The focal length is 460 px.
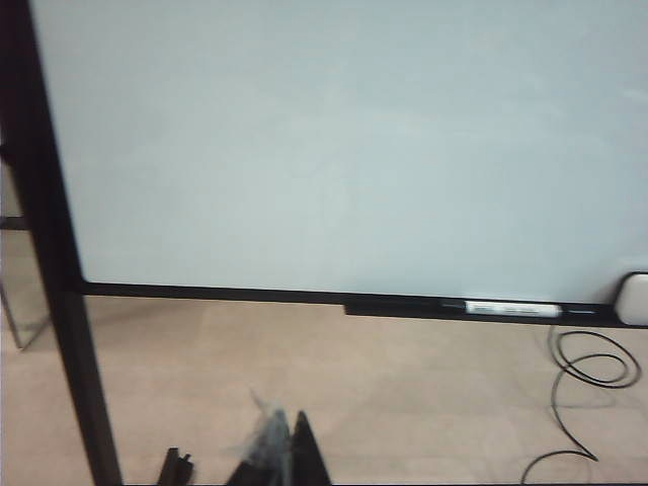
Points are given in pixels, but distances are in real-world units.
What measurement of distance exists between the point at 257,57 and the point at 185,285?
25.9 cm

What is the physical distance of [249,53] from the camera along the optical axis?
41.1 centimetres

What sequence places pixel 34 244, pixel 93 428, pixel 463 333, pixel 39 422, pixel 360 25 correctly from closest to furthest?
pixel 360 25 → pixel 34 244 → pixel 93 428 → pixel 39 422 → pixel 463 333

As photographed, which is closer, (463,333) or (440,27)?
(440,27)

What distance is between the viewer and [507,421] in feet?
4.082

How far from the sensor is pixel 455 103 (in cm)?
43.6

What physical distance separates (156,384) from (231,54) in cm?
112.5

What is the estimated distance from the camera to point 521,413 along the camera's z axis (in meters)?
1.272

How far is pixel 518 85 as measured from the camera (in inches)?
16.90

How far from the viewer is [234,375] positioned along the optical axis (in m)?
1.341

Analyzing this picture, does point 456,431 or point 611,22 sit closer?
point 611,22

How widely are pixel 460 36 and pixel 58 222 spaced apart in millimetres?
431

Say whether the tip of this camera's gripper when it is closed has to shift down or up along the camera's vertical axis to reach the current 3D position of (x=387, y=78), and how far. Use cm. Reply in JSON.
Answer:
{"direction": "up", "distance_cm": 19.1}

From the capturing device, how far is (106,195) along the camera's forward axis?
0.470 m

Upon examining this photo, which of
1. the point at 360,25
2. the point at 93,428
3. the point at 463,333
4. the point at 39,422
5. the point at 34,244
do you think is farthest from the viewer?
the point at 463,333

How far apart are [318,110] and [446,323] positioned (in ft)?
4.297

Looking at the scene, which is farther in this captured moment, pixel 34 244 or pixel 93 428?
pixel 93 428

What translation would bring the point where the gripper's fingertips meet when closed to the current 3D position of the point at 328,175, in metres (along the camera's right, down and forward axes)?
(0.005, -0.108, 0.371)

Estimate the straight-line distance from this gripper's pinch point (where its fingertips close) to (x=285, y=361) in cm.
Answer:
135.1

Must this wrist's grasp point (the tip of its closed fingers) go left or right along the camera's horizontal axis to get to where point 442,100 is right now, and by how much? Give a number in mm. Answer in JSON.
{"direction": "right", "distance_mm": 113}

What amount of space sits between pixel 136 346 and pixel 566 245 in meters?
1.296

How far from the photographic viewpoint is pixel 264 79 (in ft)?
1.382

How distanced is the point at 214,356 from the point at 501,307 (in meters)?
1.068

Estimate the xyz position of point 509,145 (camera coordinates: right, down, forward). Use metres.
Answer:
(0.175, -0.098, 0.456)

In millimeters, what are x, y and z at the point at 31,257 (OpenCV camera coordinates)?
(-1172, 52, 1799)

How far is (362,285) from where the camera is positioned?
0.528m

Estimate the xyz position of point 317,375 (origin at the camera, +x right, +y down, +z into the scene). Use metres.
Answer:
(-0.045, 0.387, 1.360)
